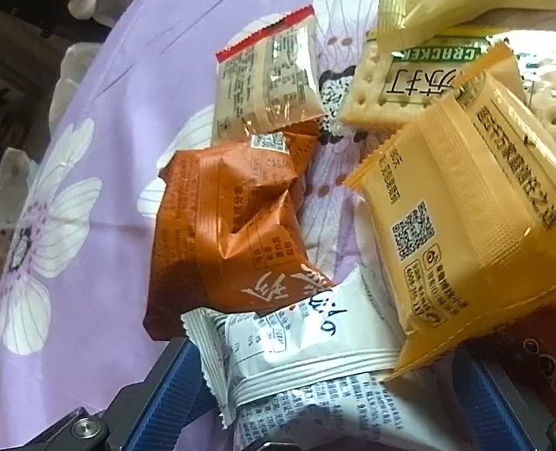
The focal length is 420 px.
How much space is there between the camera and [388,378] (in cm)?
11.0

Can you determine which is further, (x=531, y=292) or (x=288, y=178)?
(x=288, y=178)

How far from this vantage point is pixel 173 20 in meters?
0.350

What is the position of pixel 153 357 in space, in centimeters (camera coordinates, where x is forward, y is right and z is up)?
(20.5, -6.6, -6.8)

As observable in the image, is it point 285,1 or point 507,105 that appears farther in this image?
point 285,1

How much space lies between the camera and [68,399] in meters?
0.236

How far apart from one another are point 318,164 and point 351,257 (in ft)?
0.168

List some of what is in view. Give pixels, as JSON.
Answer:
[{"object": "cracker packet", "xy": [439, 87]}]

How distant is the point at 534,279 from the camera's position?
8.3 cm

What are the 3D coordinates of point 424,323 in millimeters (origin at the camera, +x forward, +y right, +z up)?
(104, 38, -26)

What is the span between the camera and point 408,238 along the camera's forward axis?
0.118 meters

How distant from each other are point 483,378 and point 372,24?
0.193m

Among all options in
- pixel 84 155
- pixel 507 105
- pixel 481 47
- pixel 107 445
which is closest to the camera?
pixel 107 445

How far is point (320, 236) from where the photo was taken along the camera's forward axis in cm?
17.8

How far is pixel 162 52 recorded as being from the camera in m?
0.331

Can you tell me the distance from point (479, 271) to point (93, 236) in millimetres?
262

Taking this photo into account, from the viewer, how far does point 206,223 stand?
15.8 cm

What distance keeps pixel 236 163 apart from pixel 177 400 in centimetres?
9.7
